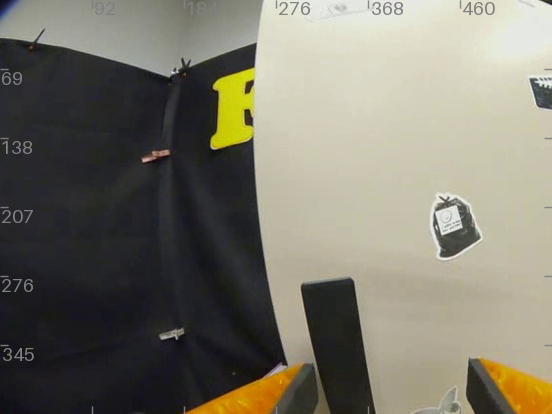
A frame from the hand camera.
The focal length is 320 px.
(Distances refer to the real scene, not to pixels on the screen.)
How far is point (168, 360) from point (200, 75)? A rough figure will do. 1.21 m.
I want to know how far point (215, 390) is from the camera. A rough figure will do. 1.02 m.
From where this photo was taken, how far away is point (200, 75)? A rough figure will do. 1.21 m.
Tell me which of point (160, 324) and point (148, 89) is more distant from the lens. Point (148, 89).
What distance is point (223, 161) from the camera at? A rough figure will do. 1.09 m.
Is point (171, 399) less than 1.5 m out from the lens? Yes.
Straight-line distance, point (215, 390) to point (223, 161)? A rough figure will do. 0.94 m.
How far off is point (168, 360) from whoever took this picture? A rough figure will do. 0.98 m.
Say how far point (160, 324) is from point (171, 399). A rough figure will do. 0.31 m.
